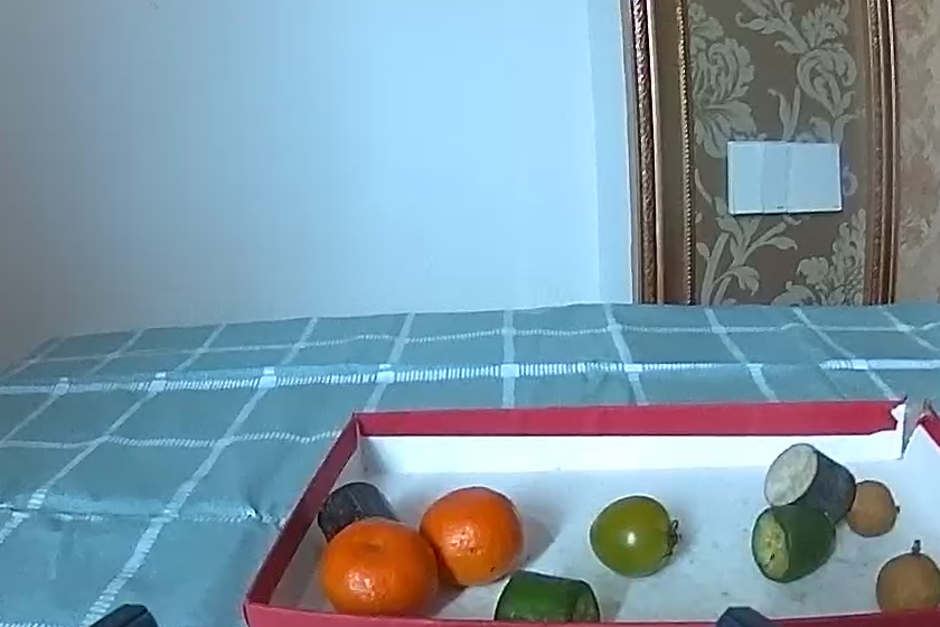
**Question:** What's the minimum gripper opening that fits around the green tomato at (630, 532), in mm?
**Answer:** Around 34mm across.

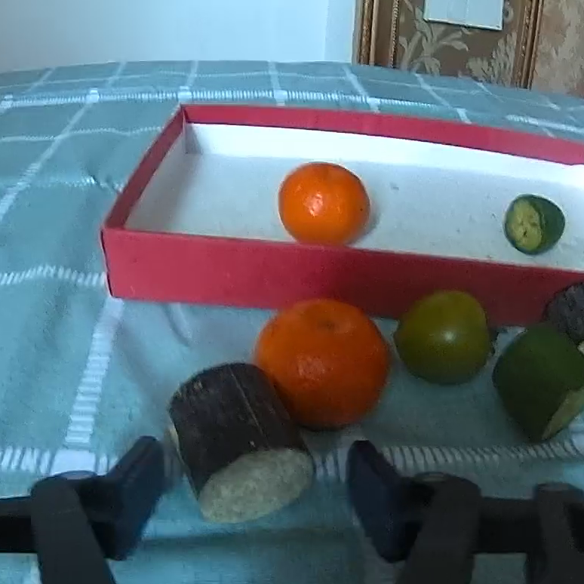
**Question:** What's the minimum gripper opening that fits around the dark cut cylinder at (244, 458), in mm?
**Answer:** Around 31mm across.

